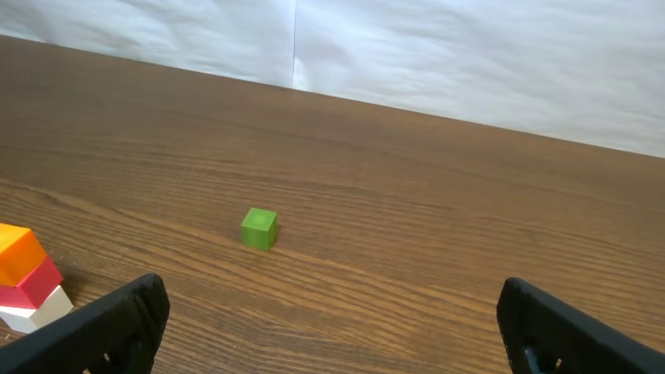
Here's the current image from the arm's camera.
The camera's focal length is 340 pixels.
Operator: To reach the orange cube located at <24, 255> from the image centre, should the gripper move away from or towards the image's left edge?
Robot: towards
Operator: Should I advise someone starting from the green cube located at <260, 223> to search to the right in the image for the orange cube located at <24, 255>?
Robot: no
